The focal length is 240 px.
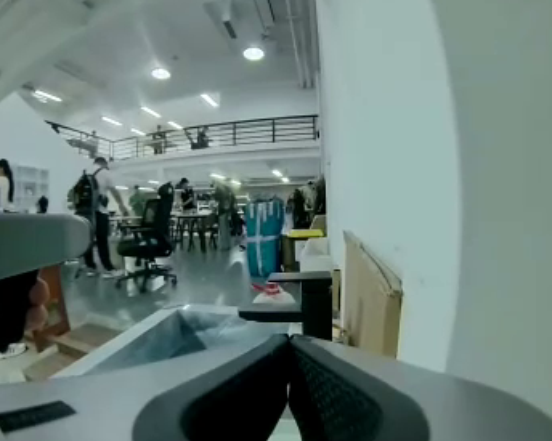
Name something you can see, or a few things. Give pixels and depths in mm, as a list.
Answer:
- sink (170, 340): 630 mm

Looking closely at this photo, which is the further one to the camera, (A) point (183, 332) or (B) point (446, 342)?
(A) point (183, 332)

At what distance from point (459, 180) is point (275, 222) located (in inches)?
111.21

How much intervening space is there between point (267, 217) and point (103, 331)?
2.022m

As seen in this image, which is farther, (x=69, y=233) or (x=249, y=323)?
(x=249, y=323)

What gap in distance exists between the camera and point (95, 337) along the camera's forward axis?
1573 millimetres

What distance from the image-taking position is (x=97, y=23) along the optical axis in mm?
1518

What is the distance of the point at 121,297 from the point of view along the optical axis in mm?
2408

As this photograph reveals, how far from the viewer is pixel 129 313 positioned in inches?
79.72

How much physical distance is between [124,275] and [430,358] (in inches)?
134.45

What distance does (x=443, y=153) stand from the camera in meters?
0.131

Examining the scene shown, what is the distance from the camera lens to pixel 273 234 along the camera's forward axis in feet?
9.587

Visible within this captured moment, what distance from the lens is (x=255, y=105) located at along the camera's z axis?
252.28 inches

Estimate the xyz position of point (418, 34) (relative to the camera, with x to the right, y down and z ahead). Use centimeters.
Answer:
(10.5, -14.0, 13.5)

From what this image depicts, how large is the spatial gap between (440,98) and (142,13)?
2489mm

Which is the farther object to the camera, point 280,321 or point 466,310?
point 280,321

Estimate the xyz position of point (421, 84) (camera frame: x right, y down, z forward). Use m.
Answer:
(0.110, -0.104, 0.150)

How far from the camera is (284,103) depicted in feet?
20.915
